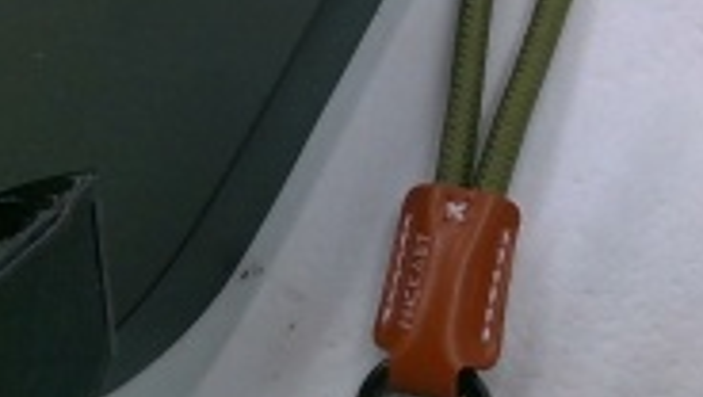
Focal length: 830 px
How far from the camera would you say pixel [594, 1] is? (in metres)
0.17 metres
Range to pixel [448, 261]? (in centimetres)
15 centimetres
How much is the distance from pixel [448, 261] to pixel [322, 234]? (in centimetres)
3 centimetres
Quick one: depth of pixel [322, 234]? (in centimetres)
17 centimetres
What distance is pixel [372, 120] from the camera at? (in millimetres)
177 millimetres
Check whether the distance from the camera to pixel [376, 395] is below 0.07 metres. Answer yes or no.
no
